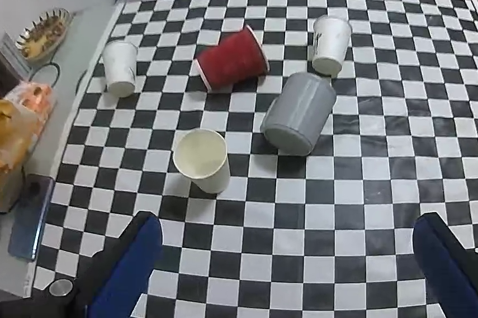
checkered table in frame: Yes
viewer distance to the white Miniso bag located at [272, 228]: Can't see any white Miniso bag
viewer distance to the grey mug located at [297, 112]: 52 centimeters
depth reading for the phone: 49 centimeters
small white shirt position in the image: Not in view
